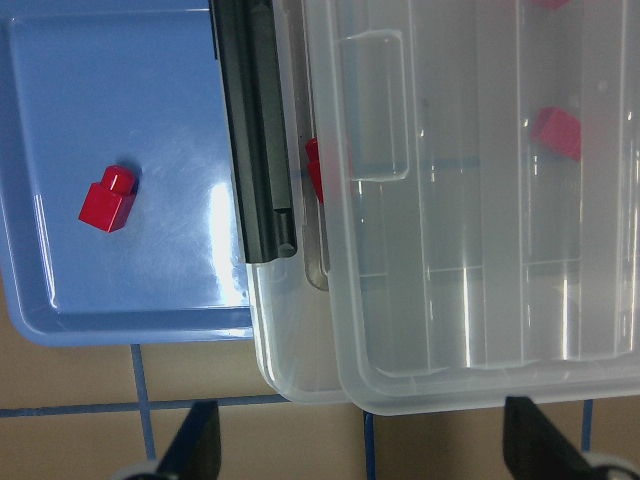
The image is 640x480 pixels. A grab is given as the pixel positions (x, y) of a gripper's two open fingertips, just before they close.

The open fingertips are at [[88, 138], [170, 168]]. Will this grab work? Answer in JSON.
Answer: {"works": false, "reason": "misses"}

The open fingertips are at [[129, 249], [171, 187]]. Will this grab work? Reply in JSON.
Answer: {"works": false, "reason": "misses"}

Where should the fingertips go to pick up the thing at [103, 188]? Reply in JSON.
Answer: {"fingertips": [[88, 184], [141, 207]]}

